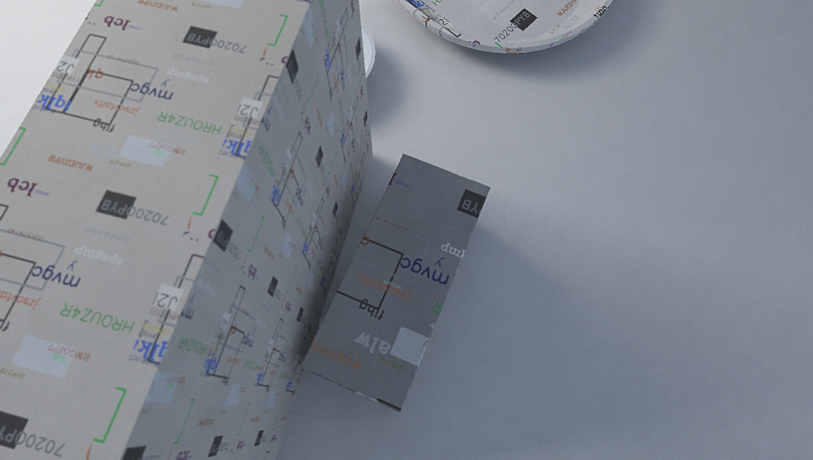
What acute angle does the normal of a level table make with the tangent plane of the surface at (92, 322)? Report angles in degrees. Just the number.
90
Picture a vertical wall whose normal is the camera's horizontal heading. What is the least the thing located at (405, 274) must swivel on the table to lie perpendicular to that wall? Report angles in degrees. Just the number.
20
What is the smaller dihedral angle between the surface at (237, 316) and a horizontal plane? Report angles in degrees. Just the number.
90
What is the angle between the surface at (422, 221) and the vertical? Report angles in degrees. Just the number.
90
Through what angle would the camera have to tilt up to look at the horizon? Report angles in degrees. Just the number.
70
